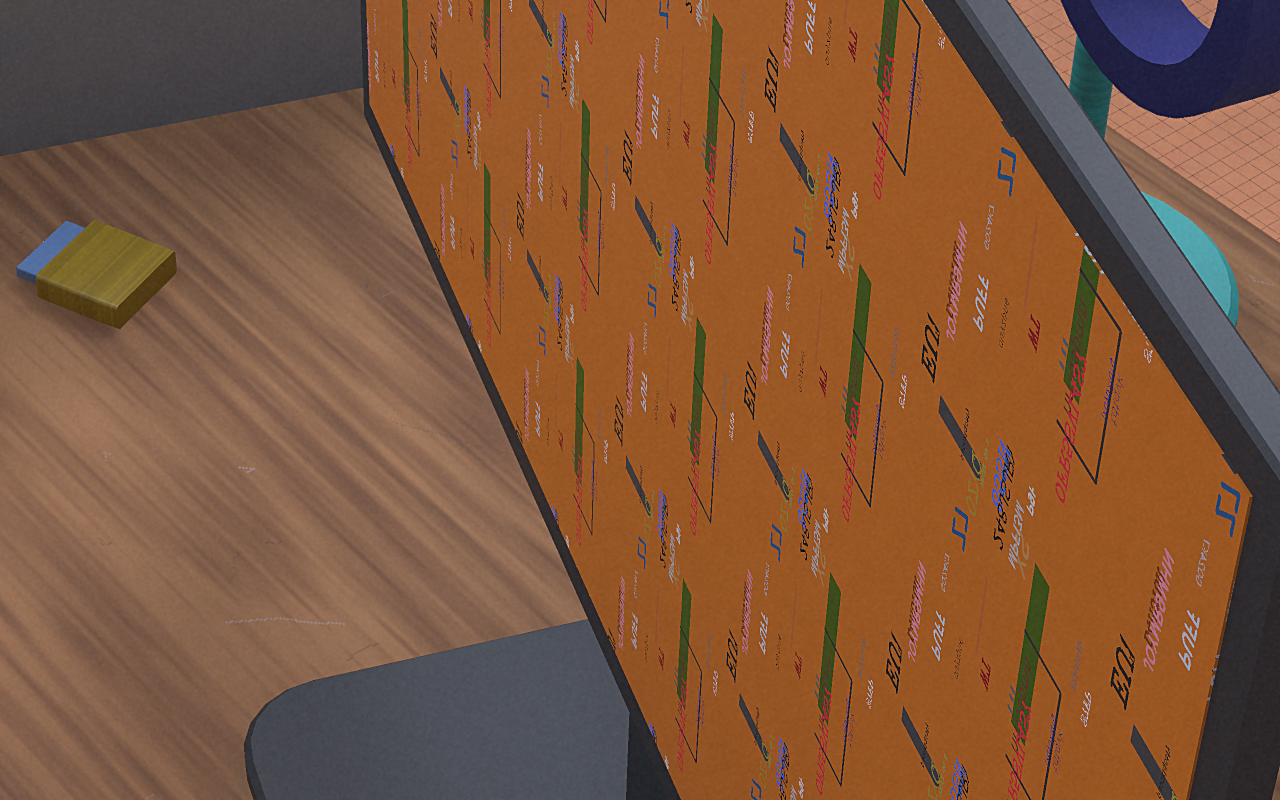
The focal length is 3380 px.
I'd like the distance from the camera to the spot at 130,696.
37.6 inches.
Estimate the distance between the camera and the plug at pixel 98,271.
42.4 inches.
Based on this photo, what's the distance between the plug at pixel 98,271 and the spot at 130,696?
6.9 inches.
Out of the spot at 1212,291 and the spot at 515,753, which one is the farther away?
The spot at 1212,291.
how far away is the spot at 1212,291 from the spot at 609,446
13.4 inches.
